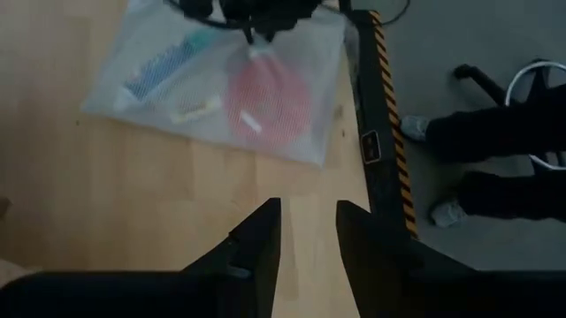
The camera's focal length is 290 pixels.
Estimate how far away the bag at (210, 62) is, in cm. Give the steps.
Physical span ≈ 32.3 cm
Opposite edges: (115, 41), (334, 89)
Span in the image = √((334 − 115)² + (89 − 41)²) = 224 px
Depth = focal length × physical span / span in the image = 290 × 32.3 / 224 = 41.8 cm
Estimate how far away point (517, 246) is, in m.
1.263
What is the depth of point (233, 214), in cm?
38.5
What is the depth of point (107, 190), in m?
0.365
